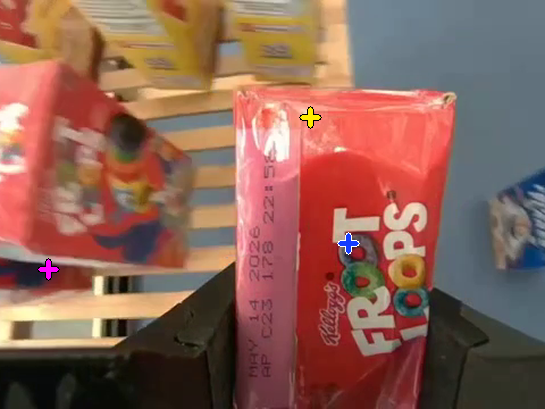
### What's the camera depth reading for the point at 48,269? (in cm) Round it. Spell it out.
Twenty centimetres.

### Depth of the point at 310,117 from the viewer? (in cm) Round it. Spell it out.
Six centimetres.

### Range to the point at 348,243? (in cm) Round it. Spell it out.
Seven centimetres.

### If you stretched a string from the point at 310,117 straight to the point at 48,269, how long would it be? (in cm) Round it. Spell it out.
Twenty centimetres.

